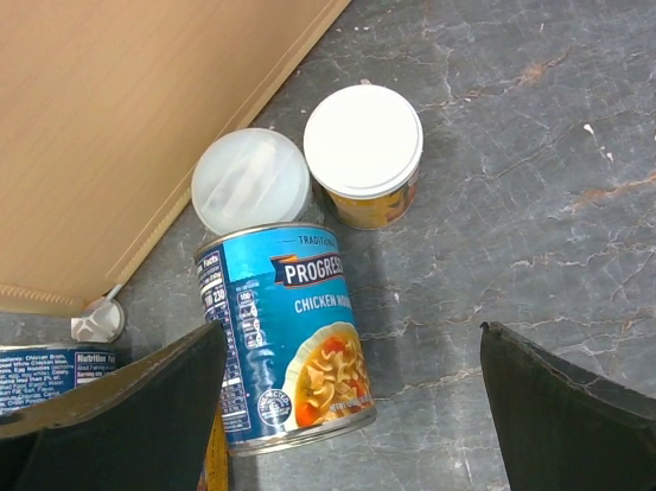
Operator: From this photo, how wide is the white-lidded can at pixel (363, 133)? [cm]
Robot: 6.2 cm
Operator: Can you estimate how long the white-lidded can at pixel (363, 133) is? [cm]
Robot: Roughly 8.8 cm.
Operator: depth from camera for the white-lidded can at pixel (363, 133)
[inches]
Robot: Looks like 10.0 in.
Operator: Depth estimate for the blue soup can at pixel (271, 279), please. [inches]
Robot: I'd estimate 9.2 in.
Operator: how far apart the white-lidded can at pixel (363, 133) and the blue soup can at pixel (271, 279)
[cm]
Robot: That's roughly 9.5 cm.
